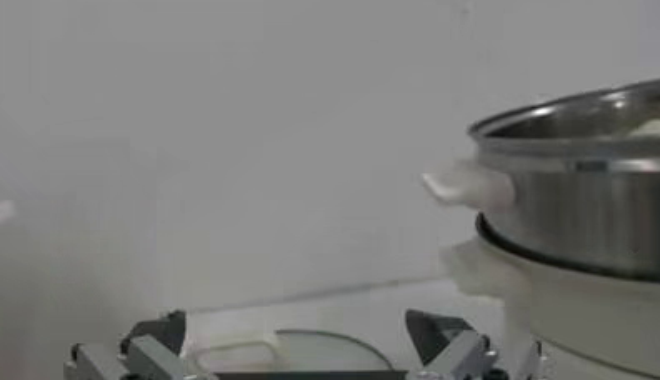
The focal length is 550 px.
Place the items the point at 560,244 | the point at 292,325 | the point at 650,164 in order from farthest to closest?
the point at 292,325 → the point at 560,244 → the point at 650,164

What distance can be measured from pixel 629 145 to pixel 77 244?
669 millimetres

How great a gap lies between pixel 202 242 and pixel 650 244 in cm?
55.0

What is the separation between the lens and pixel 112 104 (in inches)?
26.91

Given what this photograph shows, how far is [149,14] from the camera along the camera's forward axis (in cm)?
66.2

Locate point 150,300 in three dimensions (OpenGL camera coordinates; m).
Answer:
(-0.251, -0.154, -0.739)

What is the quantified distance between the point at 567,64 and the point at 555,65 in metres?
0.01

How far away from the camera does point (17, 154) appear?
2.281 feet

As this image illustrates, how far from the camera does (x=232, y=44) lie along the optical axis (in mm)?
670

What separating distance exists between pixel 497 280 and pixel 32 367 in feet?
2.31

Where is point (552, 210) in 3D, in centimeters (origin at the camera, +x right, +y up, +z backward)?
(12.2, -1.2, -31.9)

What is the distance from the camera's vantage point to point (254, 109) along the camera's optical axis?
0.69 m

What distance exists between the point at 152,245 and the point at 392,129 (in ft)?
1.16

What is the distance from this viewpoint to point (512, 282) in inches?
13.83

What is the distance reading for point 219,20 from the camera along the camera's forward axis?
66.4 centimetres

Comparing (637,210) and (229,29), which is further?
(229,29)

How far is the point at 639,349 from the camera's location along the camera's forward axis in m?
0.30

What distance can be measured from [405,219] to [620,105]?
0.946ft

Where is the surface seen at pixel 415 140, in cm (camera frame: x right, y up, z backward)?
(10.3, 6.1, -69.6)

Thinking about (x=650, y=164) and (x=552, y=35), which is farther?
(x=552, y=35)

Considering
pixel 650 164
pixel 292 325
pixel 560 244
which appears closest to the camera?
pixel 650 164

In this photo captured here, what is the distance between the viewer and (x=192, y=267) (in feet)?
2.39
